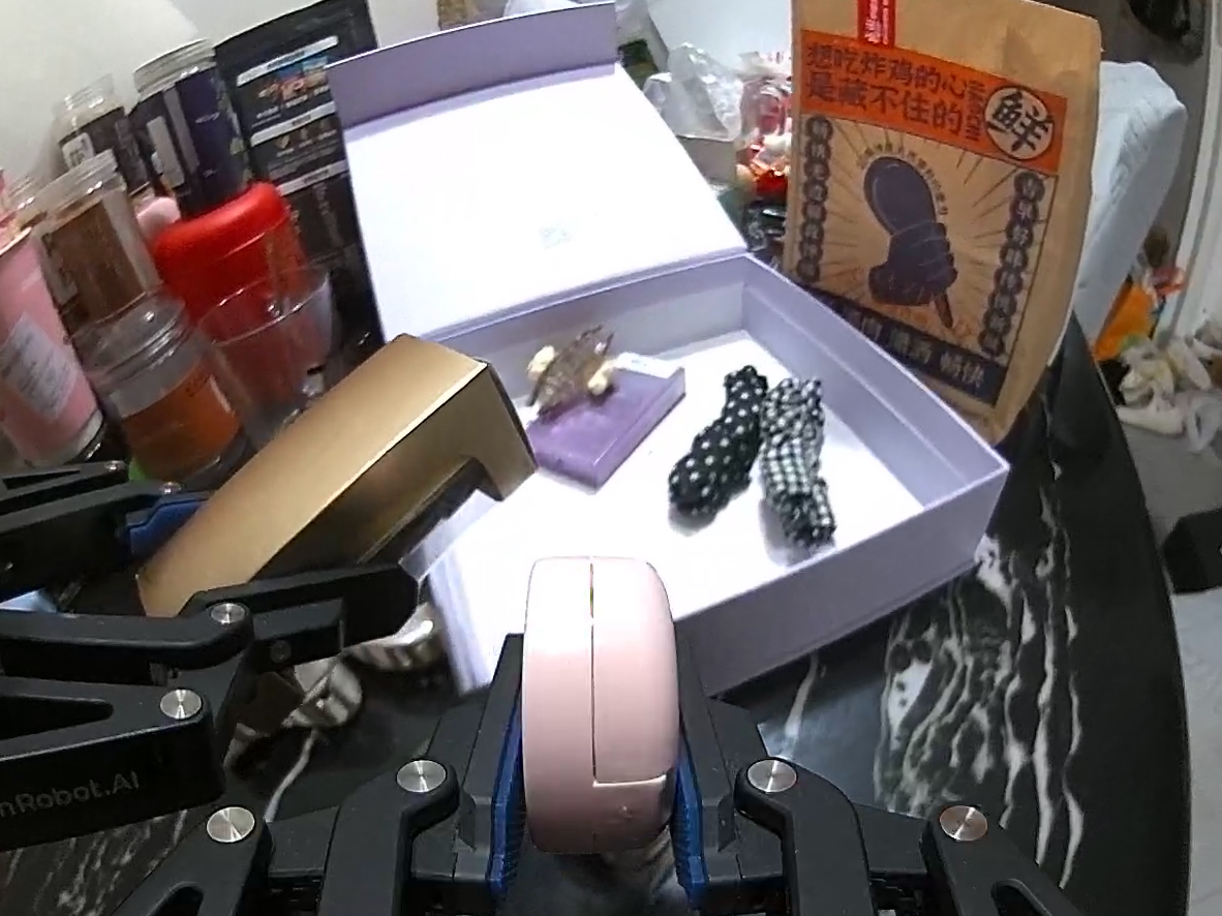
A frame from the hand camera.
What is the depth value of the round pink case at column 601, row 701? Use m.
Around 0.079 m
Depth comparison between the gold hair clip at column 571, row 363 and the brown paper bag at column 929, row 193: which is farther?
The gold hair clip
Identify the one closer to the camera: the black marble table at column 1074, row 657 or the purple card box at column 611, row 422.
The black marble table
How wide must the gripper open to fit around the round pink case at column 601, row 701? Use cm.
Around 2.1 cm
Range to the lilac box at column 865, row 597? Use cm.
Around 22.8 cm
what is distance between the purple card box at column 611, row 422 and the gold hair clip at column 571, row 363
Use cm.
Around 3.8 cm
